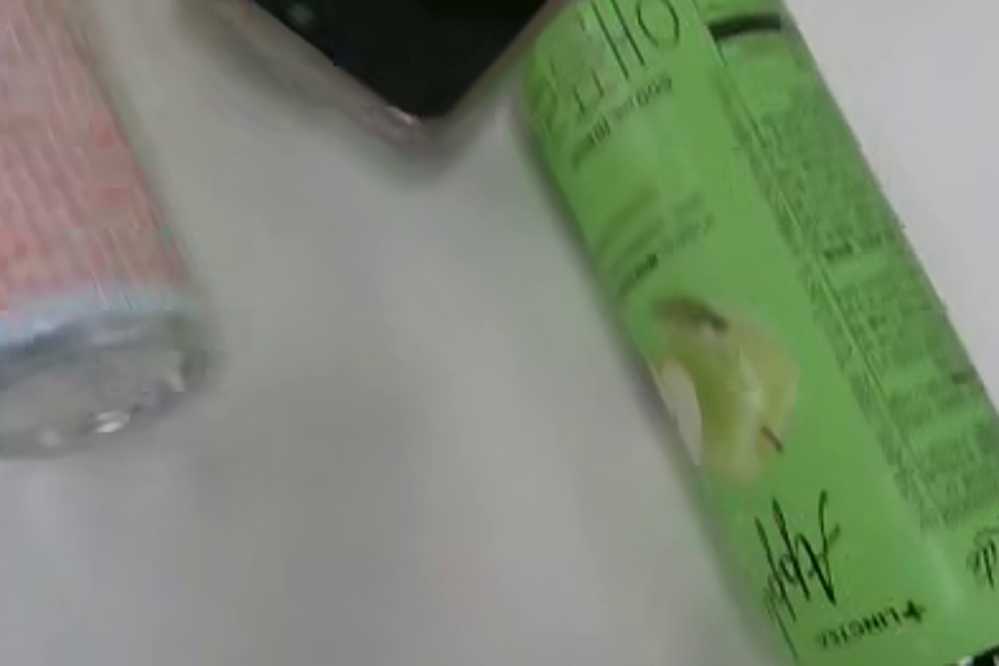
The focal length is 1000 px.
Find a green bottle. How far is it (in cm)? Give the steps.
Pixel: (829, 425)
Endpoints: (701, 476), (958, 344)
Span in the image = √((958 - 701)² + (476 - 344)²) = 289 px
Actual span ≈ 5.9 cm
Distance = focal length · actual span / span in the image = 1000 · 5.9 / 289 = 20.4 cm
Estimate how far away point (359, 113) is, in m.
0.213
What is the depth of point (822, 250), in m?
0.199
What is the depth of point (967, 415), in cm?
19.6
